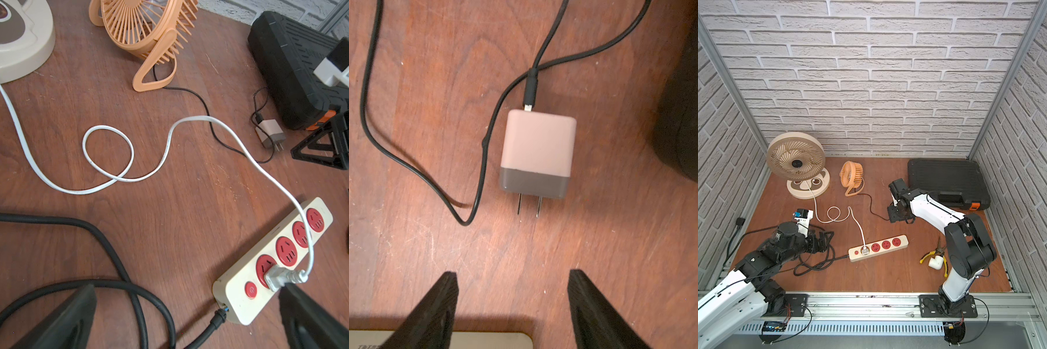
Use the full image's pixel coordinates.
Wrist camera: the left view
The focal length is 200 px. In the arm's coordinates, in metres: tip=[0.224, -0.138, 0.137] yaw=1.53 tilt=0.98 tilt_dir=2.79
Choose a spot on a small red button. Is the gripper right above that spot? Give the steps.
Small red button: at (250, 290)
Where the gripper would land: (138, 283)
Error right in the image ≈ 0.120 m
Error up in the image ≈ -0.008 m
Image right, in the arm's axes = (cos(yaw), sin(yaw)) = (cos(1.53), sin(1.53)) = (0.041, 0.999)
Image up, in the arm's axes = (-sin(yaw), cos(yaw)) = (-0.999, 0.041)
Move = error right * image right + error up * image up = 0.120 * (0.041, 0.999) + (-0.008) * (-0.999, 0.041) = (0.013, 0.120) m
New position = tip + move = (0.224, -0.138) + (0.013, 0.120) = (0.237, -0.018) m
Length of the move = sqrt(0.013^2 + 0.120^2) = 0.121 m
Lined up (within 0.02 m)? 0.121 >= 0.02, so no
